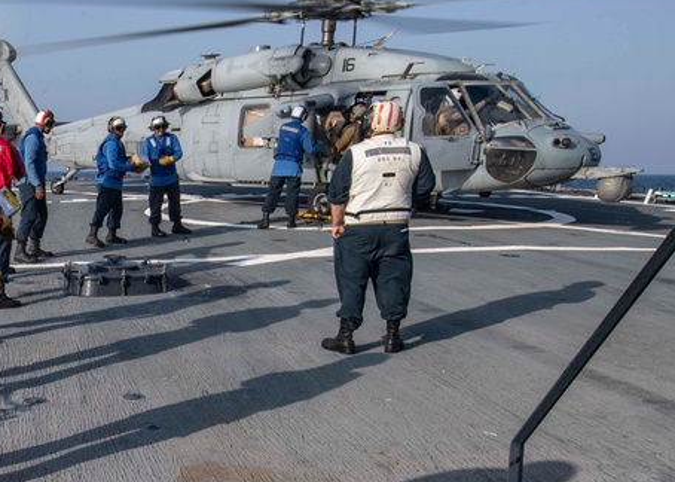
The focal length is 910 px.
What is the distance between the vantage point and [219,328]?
7803 mm

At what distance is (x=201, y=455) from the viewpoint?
4.79 m

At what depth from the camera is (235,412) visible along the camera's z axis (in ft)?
18.2

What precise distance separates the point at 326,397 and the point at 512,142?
10.2 meters

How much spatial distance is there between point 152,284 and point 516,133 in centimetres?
805

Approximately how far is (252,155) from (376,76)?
2.88 metres

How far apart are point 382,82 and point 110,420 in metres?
12.0

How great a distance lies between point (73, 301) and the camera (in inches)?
339

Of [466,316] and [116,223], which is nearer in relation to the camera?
[466,316]

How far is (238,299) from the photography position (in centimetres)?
900

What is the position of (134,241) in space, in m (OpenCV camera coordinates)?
(-3.00, 0.00, 13.27)

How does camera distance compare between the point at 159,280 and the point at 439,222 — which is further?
the point at 439,222

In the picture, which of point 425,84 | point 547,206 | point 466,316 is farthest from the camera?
point 547,206

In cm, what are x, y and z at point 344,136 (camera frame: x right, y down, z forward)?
(6, -169, 1531)

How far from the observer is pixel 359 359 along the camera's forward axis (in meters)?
7.01

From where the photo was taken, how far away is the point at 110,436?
198 inches

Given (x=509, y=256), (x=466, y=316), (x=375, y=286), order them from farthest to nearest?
(x=509, y=256) → (x=466, y=316) → (x=375, y=286)

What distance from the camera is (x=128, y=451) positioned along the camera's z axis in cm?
480

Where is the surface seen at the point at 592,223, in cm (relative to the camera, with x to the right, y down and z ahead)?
(437, -25, 1705)

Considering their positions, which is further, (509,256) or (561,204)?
(561,204)

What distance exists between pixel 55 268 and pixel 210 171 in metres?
8.47

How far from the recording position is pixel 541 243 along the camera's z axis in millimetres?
14093

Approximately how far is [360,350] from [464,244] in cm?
665
